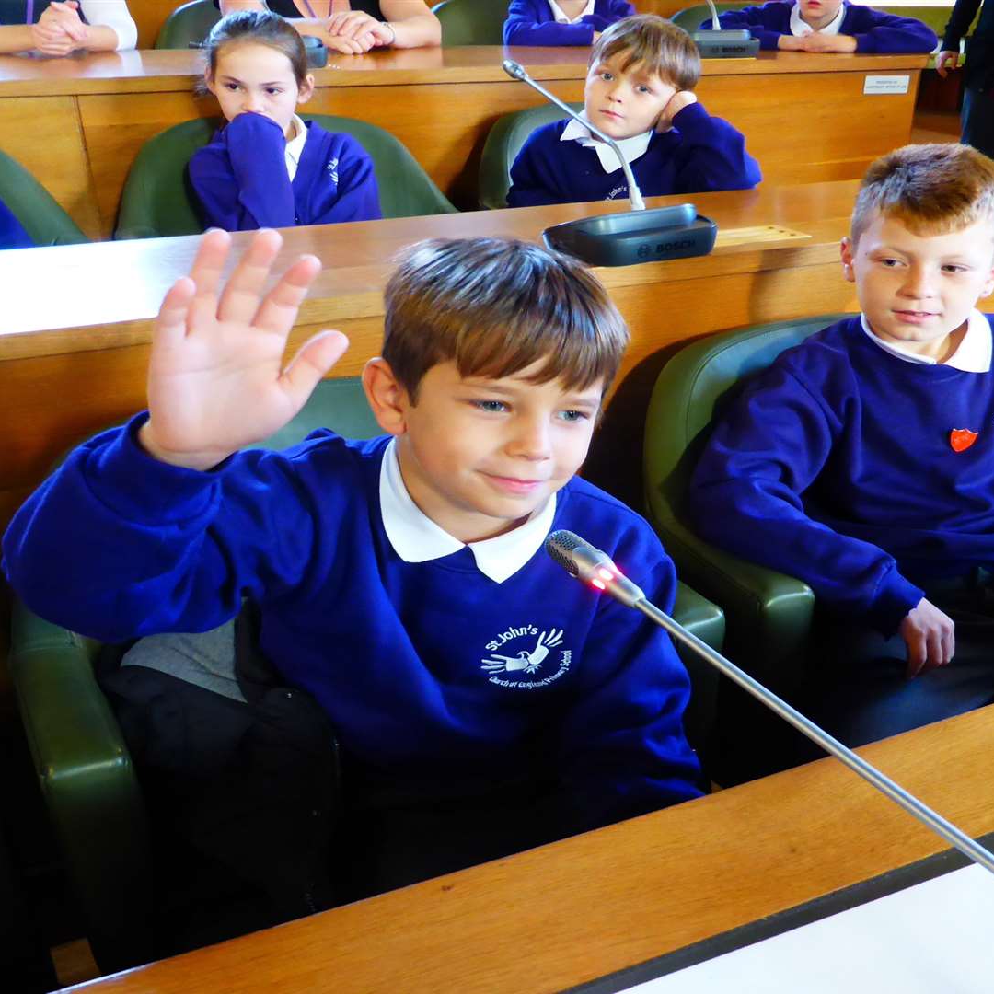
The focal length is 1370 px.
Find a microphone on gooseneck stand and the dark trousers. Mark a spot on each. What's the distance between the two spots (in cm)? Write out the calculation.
Microphone on gooseneck stand: at (629, 225), depth ≈ 154.1 cm
Dark trousers: at (974, 669), depth ≈ 140.8 cm
Difference in the image plane ≈ 60.0 cm
Depth difference = 154.1 − 140.8 = 13.3 cm
Distance = √(difference in the image plane² + depth difference²) = √(60.0² + 13.3²) = 61.5 cm
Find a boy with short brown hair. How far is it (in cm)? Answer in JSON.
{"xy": [939, 469], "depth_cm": 149.2}
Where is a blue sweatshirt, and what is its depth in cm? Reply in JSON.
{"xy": [375, 616], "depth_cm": 111.9}
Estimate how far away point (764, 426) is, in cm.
143.1
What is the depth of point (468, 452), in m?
1.089
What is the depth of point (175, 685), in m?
1.134
